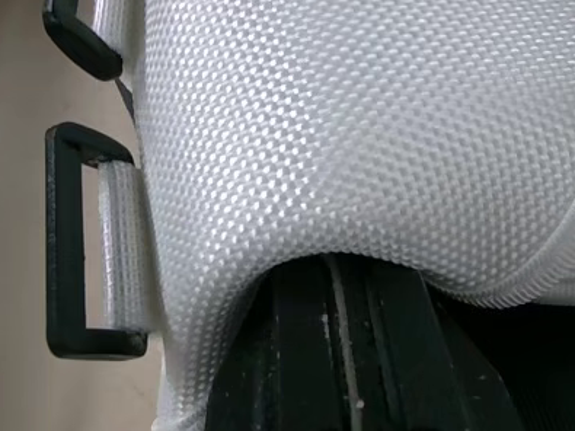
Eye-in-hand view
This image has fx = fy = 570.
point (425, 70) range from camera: 3.0 inches
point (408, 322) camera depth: 2.5 inches
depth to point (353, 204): 2.6 inches
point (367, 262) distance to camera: 2.8 inches
